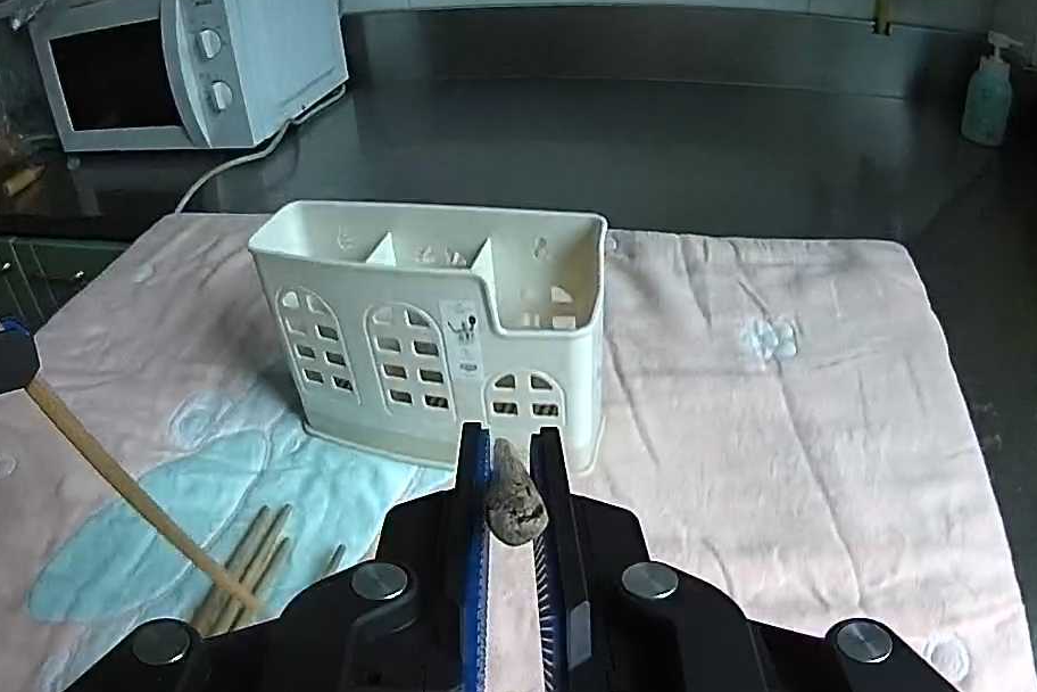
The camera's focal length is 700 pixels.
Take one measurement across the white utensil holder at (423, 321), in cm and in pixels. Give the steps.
Real size ≈ 15.6 cm
Edge pixels: (421, 462), (430, 206)
Apparent size = √((430 − 421)² + (462 − 206)²) = 256 px
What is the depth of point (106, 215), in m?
0.85
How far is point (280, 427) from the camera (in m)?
0.46
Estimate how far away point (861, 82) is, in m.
0.99
